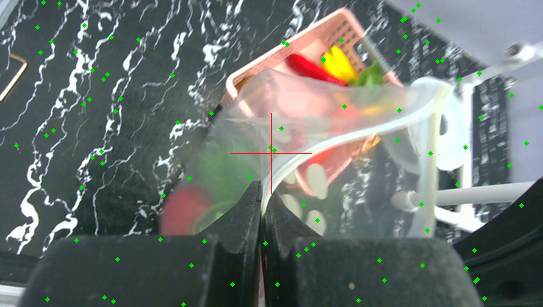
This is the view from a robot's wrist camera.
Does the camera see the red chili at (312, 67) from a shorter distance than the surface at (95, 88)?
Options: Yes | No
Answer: No
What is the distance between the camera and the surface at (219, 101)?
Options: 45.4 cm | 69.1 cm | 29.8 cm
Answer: 45.4 cm
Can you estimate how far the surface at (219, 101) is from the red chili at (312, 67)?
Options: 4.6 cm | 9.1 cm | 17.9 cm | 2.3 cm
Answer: 17.9 cm
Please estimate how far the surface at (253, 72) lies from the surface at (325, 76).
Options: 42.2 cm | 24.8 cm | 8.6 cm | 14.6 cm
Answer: 14.6 cm
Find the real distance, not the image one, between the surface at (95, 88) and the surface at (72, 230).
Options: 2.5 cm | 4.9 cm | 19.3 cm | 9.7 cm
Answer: 19.3 cm
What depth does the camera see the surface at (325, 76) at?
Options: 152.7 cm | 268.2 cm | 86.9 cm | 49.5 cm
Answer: 49.5 cm
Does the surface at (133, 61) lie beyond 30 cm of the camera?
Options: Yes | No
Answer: Yes
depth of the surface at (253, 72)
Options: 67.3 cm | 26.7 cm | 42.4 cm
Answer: 42.4 cm
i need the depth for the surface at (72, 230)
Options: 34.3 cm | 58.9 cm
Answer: 34.3 cm
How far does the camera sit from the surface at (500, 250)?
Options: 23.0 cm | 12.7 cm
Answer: 12.7 cm
